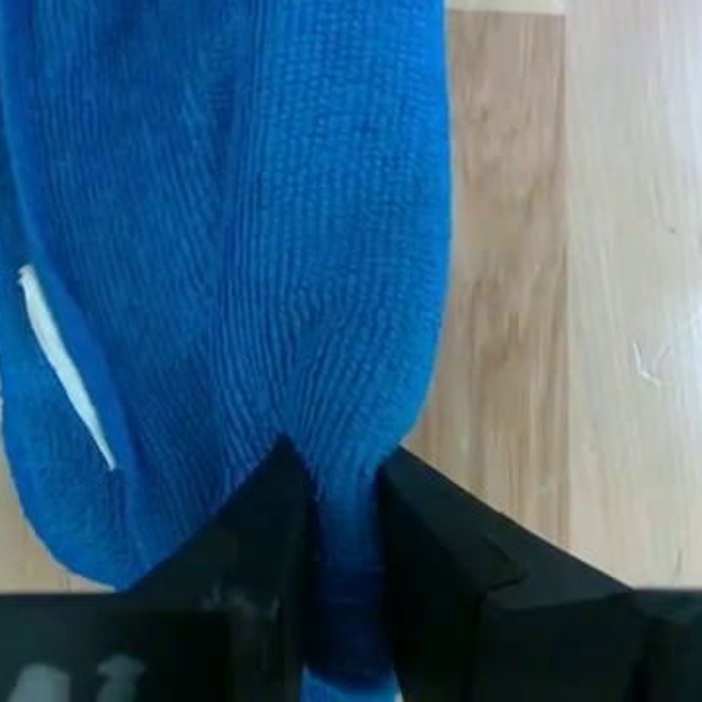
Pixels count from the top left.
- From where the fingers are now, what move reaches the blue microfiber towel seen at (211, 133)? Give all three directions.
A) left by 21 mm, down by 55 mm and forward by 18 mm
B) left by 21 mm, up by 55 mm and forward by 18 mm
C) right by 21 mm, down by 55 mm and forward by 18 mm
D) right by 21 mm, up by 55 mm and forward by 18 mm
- B
